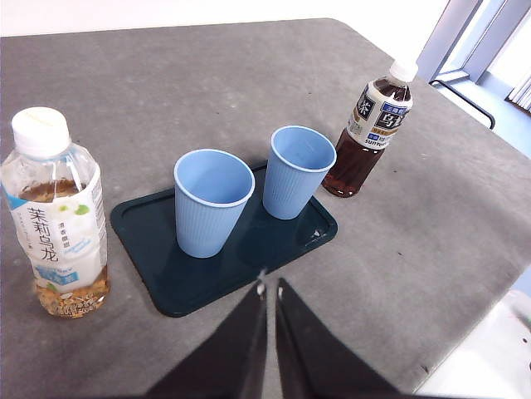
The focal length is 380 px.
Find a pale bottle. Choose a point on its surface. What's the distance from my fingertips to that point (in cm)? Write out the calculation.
Where the fingertips would meet: pixel (274, 290), depth: about 12.3 cm
Pale bottle: pixel (58, 214), depth: about 25.7 cm
Forward = object depth - fingertip depth = 25.7 - 12.3 = 13.4 cm
Right of the fingertips: about -14.6 cm
Down from the fingertips: about -2.0 cm
Straight-line distance = sqrt(forward^2 + right^2 + down^2) = sqrt(13.4^2 + (-14.6)^2 + (-2.0)^2) = 19.9 cm
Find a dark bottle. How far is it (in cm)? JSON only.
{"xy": [371, 135], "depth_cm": 50.1}
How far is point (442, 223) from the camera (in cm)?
61.3
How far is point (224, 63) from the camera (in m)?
0.766
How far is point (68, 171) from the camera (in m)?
0.253
